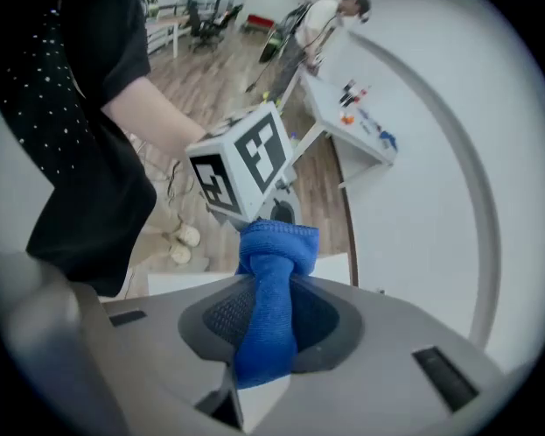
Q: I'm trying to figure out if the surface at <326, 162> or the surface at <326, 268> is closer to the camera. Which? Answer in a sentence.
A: Between the surface at <326, 162> and the surface at <326, 268>, the one more in the foreground is the surface at <326, 268>.
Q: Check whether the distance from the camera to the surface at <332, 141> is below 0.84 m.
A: no
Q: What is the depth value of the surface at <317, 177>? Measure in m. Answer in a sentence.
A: In camera coordinates, the surface at <317, 177> has a depth of 1.56 m.
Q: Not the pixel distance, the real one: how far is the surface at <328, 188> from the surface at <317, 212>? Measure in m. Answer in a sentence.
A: The distance from the surface at <328, 188> to the surface at <317, 212> is 0.39 m.
